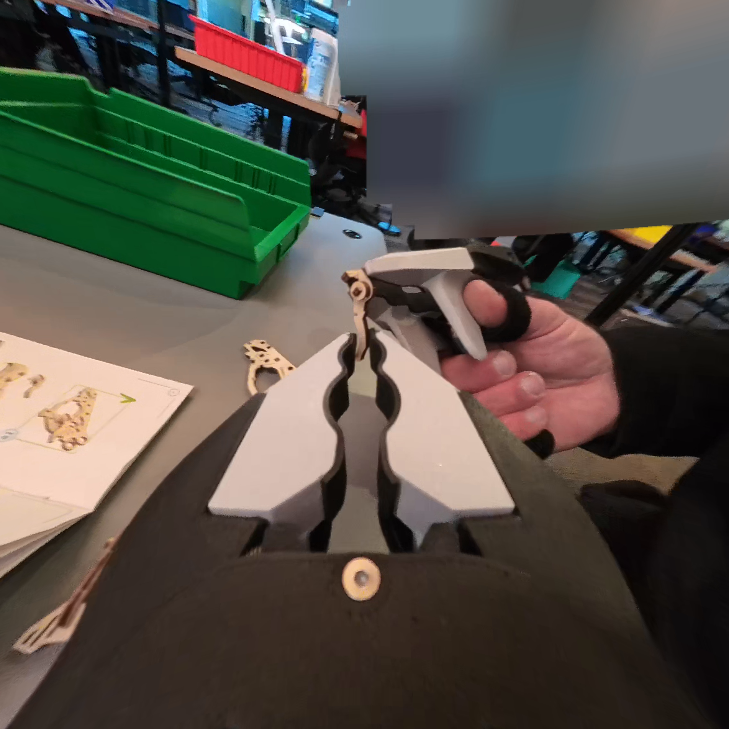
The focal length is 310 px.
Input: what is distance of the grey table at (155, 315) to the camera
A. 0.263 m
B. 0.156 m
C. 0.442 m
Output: A
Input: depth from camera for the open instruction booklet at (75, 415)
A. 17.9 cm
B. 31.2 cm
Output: A
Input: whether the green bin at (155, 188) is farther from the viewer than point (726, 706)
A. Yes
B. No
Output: A
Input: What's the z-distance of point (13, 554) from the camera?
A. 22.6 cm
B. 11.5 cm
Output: B
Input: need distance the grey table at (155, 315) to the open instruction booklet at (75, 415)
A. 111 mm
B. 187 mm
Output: A
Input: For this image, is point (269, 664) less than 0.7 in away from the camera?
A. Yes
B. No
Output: B
